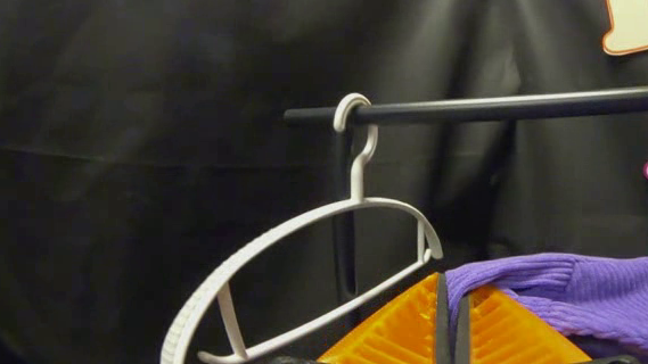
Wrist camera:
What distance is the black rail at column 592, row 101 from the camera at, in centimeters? 16.1
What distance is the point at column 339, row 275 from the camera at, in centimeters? 28.6
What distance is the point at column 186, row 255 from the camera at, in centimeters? 42.5
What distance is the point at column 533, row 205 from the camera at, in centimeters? 66.5
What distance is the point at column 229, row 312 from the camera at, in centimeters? 16.5
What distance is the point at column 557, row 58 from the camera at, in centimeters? 59.7
